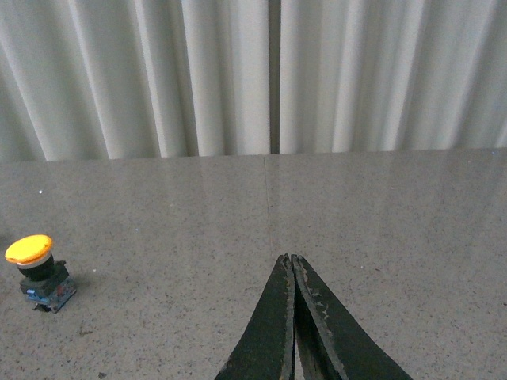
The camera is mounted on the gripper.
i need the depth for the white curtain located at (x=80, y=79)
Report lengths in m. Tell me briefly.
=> I'd estimate 0.659 m.
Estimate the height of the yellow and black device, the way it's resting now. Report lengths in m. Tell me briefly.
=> It stands 0.078 m high.
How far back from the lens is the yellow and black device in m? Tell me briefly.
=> It's about 0.322 m away.
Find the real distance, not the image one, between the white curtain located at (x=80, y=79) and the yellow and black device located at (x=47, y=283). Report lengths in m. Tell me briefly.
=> approx 0.499 m
